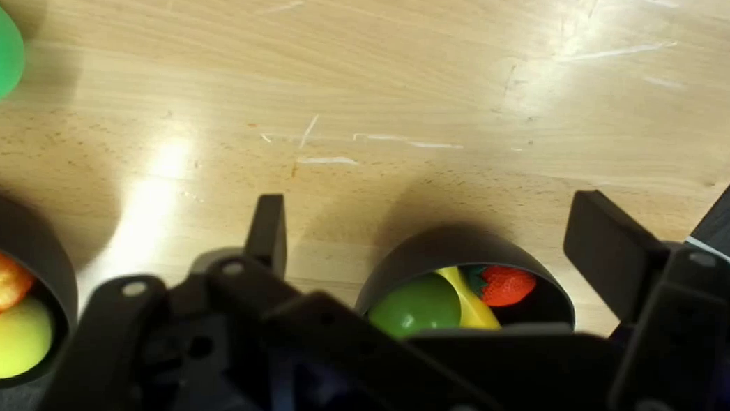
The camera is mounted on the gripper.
Of the surface at <143, 80> and the red strawberry at <506, 285>, the one sitting further away is the red strawberry at <506, 285>.
Given the surface at <615, 79> and the surface at <719, 354>, the farther one from the lens is the surface at <615, 79>.
The camera sees the surface at <171, 196> at a depth of 35.8 cm.
Measured from the camera, the farther of the surface at <469, 272> and the surface at <62, 42> is the surface at <469, 272>.
The surface at <579, 60> has a depth from the camera of 32.6 cm.
Measured in 3D, the distance from the surface at <143, 80> to the surface at <469, 272> is 27.1 cm.
